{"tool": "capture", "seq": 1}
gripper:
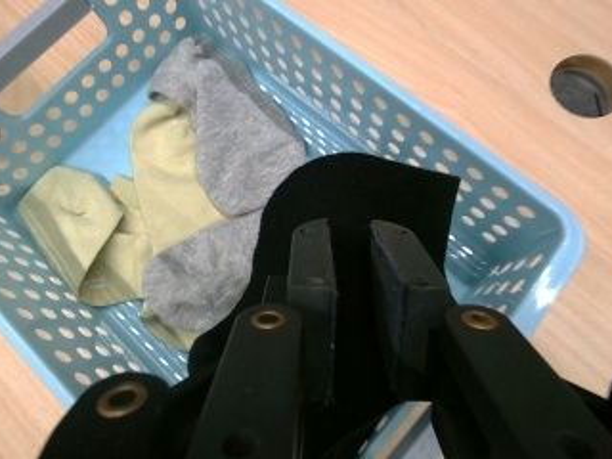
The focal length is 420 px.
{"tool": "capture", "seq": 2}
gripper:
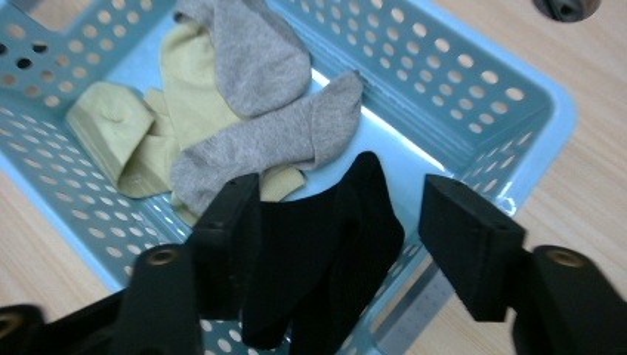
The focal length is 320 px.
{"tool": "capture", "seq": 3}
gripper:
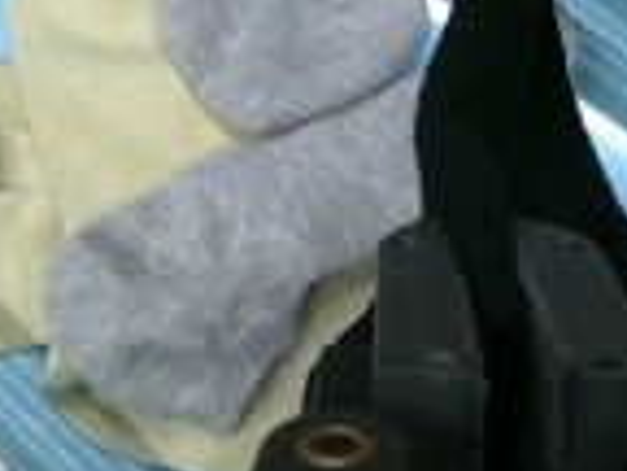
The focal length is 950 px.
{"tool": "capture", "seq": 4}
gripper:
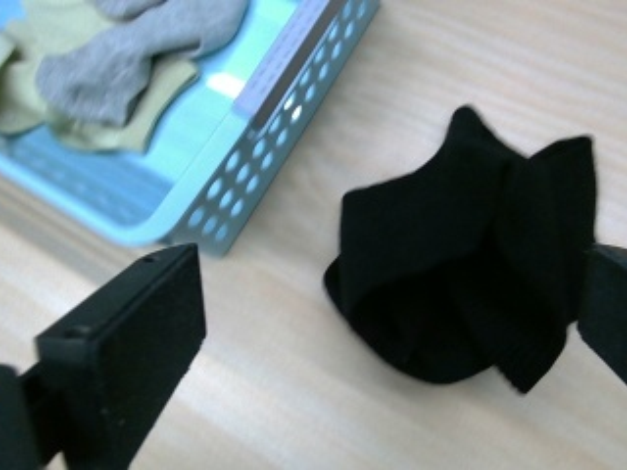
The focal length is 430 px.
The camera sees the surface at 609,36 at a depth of 9.1 in.
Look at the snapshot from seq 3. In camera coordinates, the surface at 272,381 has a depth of 9.4 in.
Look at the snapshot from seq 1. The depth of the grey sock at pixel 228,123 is 11.0 in.
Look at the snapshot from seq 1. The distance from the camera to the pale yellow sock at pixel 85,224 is 10.6 in.
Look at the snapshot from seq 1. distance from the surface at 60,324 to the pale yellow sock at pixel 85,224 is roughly 2.9 in
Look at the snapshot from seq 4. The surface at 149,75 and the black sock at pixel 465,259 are 8.5 in apart.
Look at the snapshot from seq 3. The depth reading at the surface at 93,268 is 9.0 in.
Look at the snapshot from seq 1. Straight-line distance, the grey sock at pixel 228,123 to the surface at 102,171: 3.8 in.
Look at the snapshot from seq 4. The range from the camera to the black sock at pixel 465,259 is 8.1 in.
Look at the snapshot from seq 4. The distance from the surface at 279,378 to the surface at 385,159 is 5.2 in.
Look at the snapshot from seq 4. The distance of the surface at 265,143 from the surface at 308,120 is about 1.8 in.
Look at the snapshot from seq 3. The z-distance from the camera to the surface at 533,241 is 4.2 in.
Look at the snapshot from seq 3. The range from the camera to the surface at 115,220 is 9.6 in.
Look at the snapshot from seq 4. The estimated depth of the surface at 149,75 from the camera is 10.6 in.
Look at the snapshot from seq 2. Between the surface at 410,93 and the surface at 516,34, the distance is 3.9 in.
